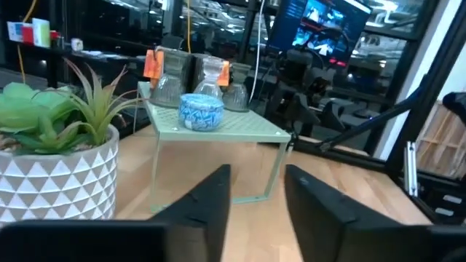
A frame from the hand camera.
What move in the plane normal to the approach direction makes the tool tip face the white patterned pot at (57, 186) head-on?
Left by 7.3 inches; down by 2.8 inches
How far must I push the gripper forward so the fingertips line up with the white patterned pot?
3.9 inches
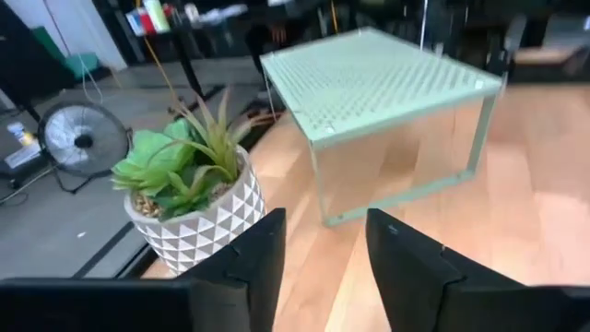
What move in the plane normal to the approach direction makes the tool tip face the perforated slab head-on?
Right by 2.6 inches; up by 1.2 inches
How far must I push the gripper forward so the fingertips line up with the perforated slab?
12.0 inches
